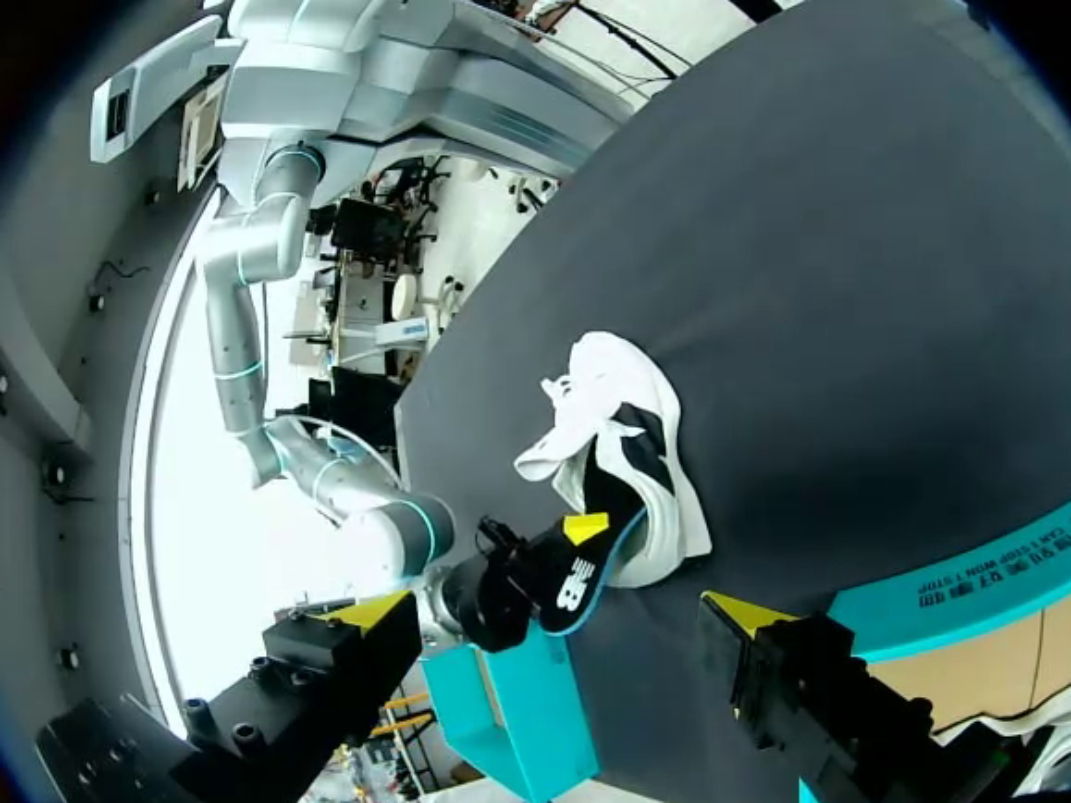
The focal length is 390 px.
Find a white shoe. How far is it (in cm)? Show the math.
Pixel: (613, 400)
Opposite edges: (557, 382), (698, 553)
Apparent span = √((698 − 557)² + (553 − 382)²) = 222 px
True span ≈ 23.7 cm
Depth = focal length × true span / apparent span = 390 × 23.7 / 222 = 41.6 cm
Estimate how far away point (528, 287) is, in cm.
61.5
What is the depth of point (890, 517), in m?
0.235
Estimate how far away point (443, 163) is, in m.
2.969
